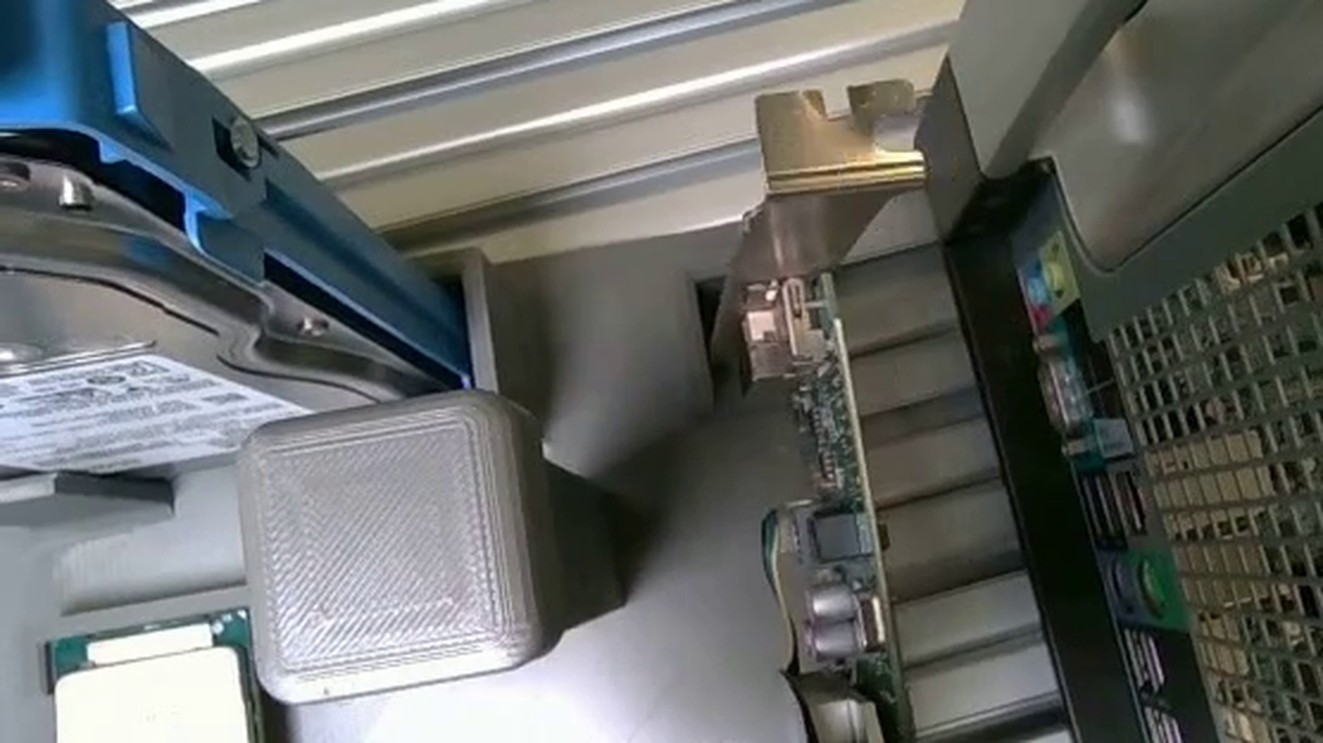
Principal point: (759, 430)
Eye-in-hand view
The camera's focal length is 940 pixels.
<question>x, y, z in mm of the blue caddy relative to the camera (x right, y up, z backward)?</question>
<answer>(-68, 37, -110)</answer>
